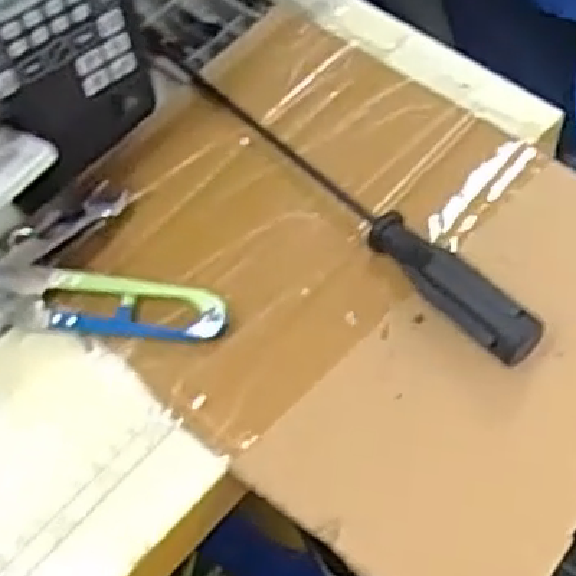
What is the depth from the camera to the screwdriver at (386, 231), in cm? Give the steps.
Opposite edges: (161, 52), (531, 350)
Actual span across the line of sight ≈ 22.4 cm
Span in the image = √((531 − 161)² + (350 − 52)²) = 475 px
Focal length ≈ 960 px
Distance from the camera = focal length × actual span / span in the image = 960 × 22.4 / 475 = 45.3 cm
